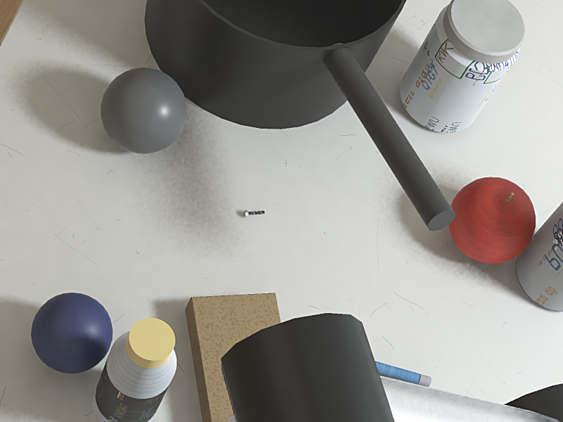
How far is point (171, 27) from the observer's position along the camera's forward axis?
107.8 centimetres

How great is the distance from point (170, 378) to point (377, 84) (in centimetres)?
38.2

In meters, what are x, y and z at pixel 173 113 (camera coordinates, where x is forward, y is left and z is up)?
(1.040, 0.082, 0.074)

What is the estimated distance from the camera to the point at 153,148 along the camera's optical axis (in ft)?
3.441

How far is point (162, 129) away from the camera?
40.86 inches

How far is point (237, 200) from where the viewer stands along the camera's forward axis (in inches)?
42.65

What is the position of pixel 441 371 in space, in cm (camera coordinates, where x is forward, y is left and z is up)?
(105.4, -12.3, -12.3)

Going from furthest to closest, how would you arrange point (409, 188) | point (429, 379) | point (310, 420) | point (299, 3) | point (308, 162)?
point (299, 3)
point (308, 162)
point (429, 379)
point (409, 188)
point (310, 420)

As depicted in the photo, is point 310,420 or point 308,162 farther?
point 308,162

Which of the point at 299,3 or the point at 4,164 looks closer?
the point at 4,164

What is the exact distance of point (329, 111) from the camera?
1.139m

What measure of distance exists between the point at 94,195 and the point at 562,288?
371 mm

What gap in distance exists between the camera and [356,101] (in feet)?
3.320

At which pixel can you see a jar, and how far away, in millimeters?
(462, 62), 1084 millimeters

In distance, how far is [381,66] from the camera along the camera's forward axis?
1188 mm

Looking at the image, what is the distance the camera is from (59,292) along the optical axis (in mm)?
1005

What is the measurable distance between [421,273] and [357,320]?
17.97 inches

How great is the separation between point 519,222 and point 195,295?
25.9 cm
